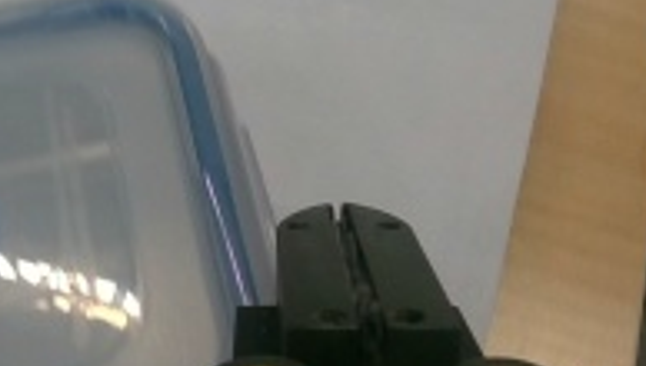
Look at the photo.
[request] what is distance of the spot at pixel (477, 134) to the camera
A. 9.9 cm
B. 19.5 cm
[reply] B
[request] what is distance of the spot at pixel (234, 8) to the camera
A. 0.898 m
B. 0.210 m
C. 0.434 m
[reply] B
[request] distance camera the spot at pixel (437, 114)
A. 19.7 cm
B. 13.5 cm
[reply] A
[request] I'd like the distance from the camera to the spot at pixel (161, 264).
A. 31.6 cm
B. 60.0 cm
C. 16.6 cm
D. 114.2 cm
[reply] C
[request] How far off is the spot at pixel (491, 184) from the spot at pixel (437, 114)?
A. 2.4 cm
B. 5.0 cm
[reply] A
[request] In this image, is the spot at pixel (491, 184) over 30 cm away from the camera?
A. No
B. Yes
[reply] A
